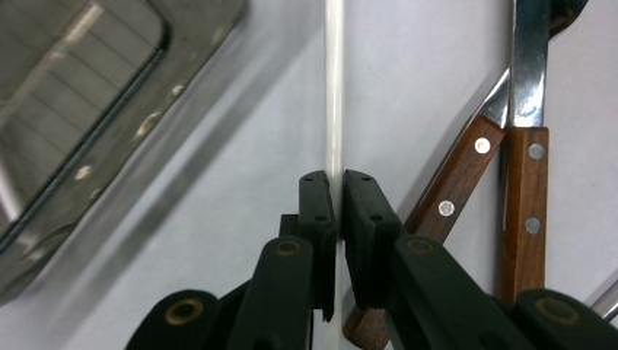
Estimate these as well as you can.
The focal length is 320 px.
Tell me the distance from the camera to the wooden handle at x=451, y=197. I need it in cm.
Roughly 11.7 centimeters
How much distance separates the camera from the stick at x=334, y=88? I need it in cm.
Roughly 10.5 centimeters
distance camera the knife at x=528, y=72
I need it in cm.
Roughly 11.9 centimeters
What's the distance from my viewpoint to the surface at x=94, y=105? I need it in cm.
Roughly 8.0 centimeters
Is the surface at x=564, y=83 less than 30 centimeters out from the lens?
Yep
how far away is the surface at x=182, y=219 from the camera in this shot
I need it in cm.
Roughly 12.2 centimeters
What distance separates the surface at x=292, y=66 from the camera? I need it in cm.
Roughly 12.2 centimeters
